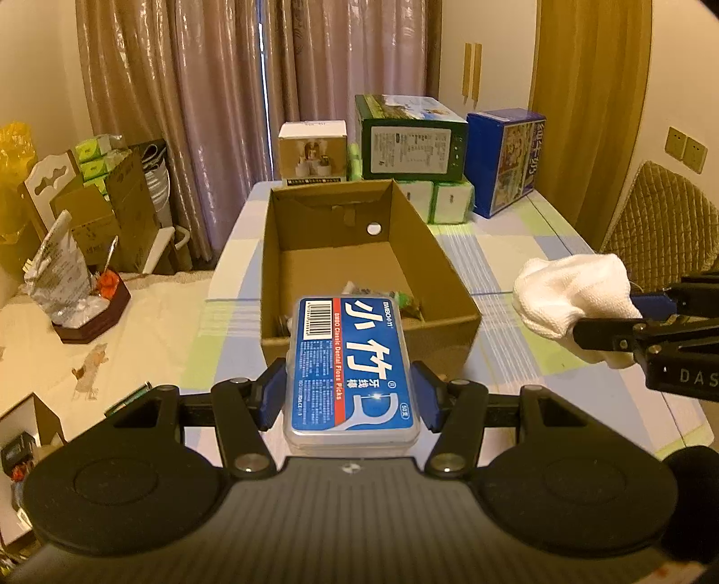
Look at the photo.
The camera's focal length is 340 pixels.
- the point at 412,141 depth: 57 centimetres.
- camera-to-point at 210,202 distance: 165 centimetres.
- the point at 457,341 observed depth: 32 centimetres.
